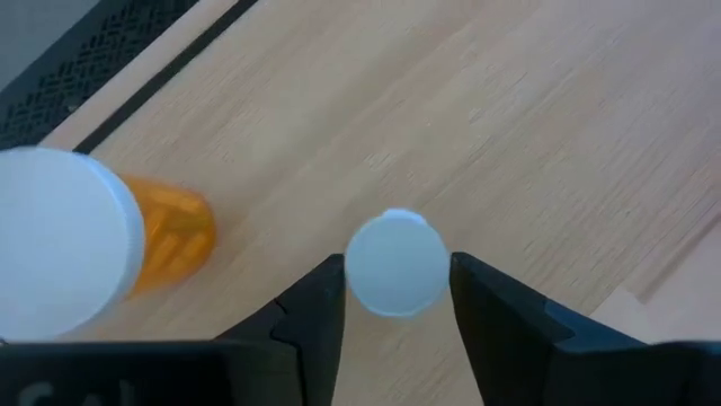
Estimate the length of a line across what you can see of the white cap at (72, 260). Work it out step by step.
Actual span ≈ 4.1 cm
Edges: (72, 153), (72, 329)
Apparent span = 329 - 153 = 176 px
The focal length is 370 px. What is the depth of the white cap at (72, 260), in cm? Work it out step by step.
Distance = focal length * actual span / apparent span = 370 * 4.1 / 176 = 8.6 cm
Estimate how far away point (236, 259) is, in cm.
15.2
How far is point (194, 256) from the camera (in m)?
0.140
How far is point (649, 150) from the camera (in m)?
0.159
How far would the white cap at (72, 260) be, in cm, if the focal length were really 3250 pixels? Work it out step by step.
Distance = focal length * actual span / apparent span = 3250 * 4.1 / 176 = 75.7 cm
